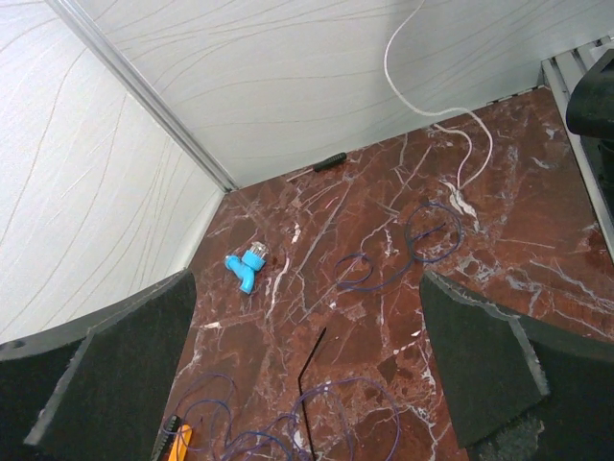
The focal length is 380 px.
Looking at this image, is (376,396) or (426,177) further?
(426,177)

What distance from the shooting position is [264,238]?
712 mm

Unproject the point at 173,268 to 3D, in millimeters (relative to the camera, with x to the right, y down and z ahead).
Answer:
(-292, 79, 809)

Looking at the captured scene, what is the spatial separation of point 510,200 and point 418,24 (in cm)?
33.5

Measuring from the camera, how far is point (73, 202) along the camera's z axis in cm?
65.6

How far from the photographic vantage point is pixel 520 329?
0.282 ft

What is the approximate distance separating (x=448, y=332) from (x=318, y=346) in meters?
0.384

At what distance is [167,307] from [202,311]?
1.892 feet

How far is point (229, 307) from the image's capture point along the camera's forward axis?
63.3 centimetres

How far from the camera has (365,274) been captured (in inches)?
20.49

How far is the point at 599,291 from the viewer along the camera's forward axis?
13.81 inches

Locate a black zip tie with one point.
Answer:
(300, 375)

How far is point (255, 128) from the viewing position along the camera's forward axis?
843mm

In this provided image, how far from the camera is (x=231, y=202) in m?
0.883

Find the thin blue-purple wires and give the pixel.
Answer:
(422, 240)

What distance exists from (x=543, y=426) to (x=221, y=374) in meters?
0.531

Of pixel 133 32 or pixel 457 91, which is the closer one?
pixel 457 91

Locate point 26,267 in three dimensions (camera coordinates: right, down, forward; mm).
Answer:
(-438, 56, 576)
